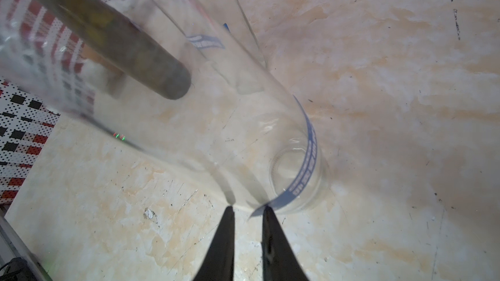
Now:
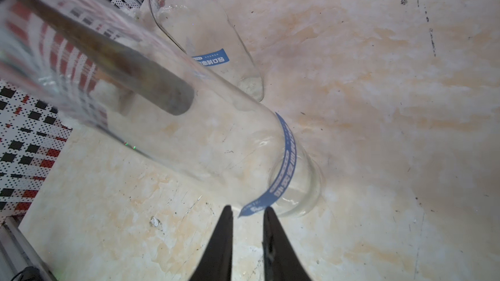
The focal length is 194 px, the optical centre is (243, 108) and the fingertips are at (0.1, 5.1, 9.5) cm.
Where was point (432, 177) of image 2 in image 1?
[453, 172]
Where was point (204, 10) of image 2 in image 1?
out of view
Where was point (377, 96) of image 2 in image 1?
[393, 83]
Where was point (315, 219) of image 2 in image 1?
[324, 214]
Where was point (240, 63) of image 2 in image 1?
[245, 43]
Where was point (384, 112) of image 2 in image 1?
[401, 100]
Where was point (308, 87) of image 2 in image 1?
[316, 72]
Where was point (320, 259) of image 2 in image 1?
[328, 257]
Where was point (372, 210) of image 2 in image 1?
[386, 205]
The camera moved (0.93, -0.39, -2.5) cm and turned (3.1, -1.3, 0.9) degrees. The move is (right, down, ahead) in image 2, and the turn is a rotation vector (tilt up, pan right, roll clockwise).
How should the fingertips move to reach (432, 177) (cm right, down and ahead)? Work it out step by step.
Match in image 1: (453, 172)
Lens distortion: small
Corrected for the turn = (453, 172) rotated by (-3.1, 1.3, -0.9) degrees = (468, 182)
Shift in x = 468 − 432 = 36 px
Pixels from centre = 468 − 243 = 225 px
Depth = (focal length × move right − pixels from centre × move ahead) / shift = (194 × 0.93 − 225 × (-2.5)) / 36 = (180.42 − (-562.5)) / 36 = 742.92 / 36 = 20.6 cm
Right of the camera ≈ 20.1 cm
Down from the camera ≈ 6.9 cm
Offset = (right, down, depth) − fingertips = (20.1, 6.9, 20.6) − (0.1, 5.1, 9.5) = (20.0, 1.8, 11.1) cm
Is that point where the fingertips would close? no
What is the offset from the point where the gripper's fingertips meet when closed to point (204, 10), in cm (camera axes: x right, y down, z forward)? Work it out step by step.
Match in image 1: out of view, so can't triangulate
Depth by eye ≈ 19.1 cm
Right of the camera ≈ -3.9 cm
Down from the camera ≈ -9.1 cm
Offset = (right, down, depth) − fingertips = (-3.9, -9.1, 19.1) − (0.1, 5.1, 9.5) = (-4.0, -14.2, 9.6) cm
Is that point where the fingertips would close? no
